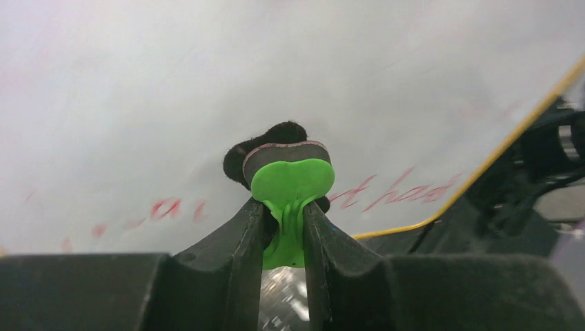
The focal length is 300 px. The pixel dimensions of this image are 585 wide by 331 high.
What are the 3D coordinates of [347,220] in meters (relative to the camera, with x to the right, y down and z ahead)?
(0.051, 0.044, 0.251)

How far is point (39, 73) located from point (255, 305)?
0.388 ft

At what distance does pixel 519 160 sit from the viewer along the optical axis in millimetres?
336

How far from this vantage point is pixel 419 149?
0.205 meters

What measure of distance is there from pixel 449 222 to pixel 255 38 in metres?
0.296

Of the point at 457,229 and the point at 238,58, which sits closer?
the point at 238,58

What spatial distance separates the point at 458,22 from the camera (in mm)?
141

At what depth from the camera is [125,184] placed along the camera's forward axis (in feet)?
0.534

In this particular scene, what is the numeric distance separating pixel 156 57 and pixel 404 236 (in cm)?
28.3

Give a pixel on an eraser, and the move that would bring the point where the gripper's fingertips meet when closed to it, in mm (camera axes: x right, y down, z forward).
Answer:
(290, 181), offset (4, -13, -29)

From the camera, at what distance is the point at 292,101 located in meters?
0.151

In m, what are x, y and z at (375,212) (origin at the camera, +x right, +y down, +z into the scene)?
(0.075, 0.037, 0.254)

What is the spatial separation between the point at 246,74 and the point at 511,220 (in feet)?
1.129

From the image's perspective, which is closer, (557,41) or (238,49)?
(238,49)

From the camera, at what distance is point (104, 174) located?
6.08 inches

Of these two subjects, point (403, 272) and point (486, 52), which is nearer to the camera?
point (403, 272)

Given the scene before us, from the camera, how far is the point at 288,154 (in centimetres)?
12.0

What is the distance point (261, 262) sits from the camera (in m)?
0.125
